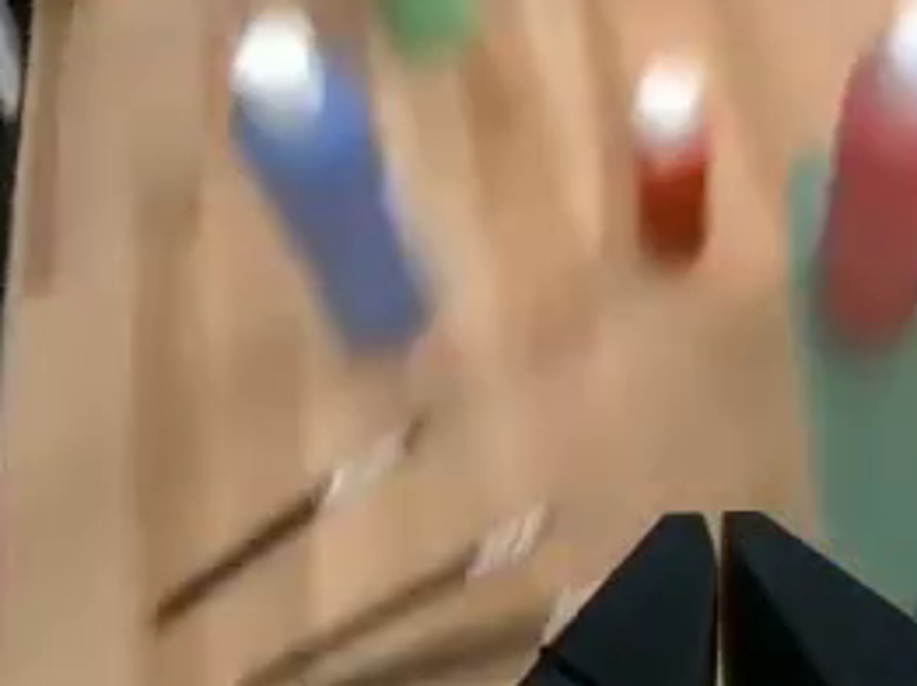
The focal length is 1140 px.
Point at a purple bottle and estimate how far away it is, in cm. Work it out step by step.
Location: (302, 124)
Edge pixels: (279, 208), (379, 158)
Size in pixels = √((379 − 279)² + (208 − 158)²) = 112 px
Actual size ≈ 4.2 cm
Distance from the camera = focal length × actual size ÷ size in pixels = 1140 × 4.2 ÷ 112 = 42.8 cm
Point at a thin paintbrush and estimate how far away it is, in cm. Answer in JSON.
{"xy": [358, 474], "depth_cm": 48.7}
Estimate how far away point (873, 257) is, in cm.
44.5
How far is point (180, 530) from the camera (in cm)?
48.0
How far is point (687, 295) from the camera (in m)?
0.523
